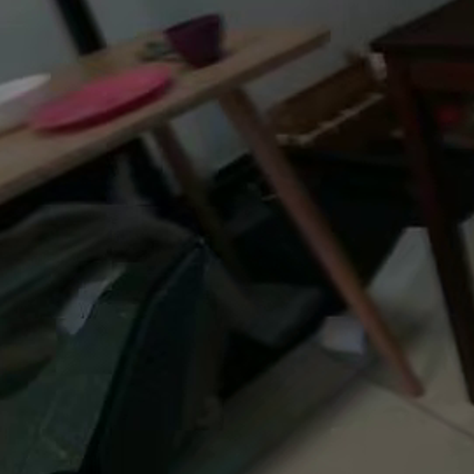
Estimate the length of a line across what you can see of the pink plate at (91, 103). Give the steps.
Physical size ≈ 18.8 cm
Opposite edges: (33, 127), (171, 72)
Size in the image = sqrt((171 - 33)^2 + (127 - 72)^2) = 149 px
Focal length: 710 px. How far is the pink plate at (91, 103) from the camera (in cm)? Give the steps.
Depth = focal length * physical size / size in the image = 710 * 18.8 / 149 = 89.6 cm
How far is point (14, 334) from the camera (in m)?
0.973
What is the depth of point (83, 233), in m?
1.145
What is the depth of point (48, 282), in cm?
105.1
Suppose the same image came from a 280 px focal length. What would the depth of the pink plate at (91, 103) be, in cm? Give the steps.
Depth = focal length * physical size / size in the image = 280 * 18.8 / 149 = 35.3 cm
